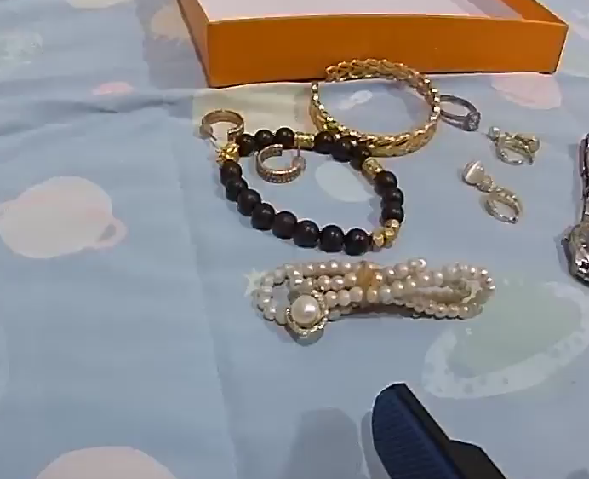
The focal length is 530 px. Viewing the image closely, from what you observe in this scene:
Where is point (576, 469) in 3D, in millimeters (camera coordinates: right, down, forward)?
(84, 62, 123)

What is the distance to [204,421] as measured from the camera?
127mm

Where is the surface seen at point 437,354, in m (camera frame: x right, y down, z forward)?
(0.042, 0.032, 0.146)

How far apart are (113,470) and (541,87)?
269 mm

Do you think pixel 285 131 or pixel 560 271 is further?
pixel 285 131

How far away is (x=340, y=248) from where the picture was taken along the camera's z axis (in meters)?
0.169

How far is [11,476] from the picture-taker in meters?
0.109

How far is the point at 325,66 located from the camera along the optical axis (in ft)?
0.772

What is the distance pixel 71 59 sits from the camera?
0.794 ft

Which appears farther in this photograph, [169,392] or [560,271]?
[560,271]

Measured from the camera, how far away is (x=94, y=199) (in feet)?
0.578

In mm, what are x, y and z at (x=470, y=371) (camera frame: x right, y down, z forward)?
(52, 37, 143)

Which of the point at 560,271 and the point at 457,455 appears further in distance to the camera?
the point at 560,271

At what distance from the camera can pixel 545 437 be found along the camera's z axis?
0.130 m

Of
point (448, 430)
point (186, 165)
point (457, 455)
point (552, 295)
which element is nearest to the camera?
point (457, 455)

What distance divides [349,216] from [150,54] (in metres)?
0.140

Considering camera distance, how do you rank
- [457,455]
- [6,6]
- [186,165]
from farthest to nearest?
[6,6] > [186,165] > [457,455]

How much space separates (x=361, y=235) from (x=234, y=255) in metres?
0.041

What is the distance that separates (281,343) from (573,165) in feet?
0.529

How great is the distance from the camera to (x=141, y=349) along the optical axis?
0.139m

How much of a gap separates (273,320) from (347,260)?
0.034 meters

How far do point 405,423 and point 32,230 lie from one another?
0.442 ft

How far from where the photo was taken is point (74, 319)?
14.3 centimetres
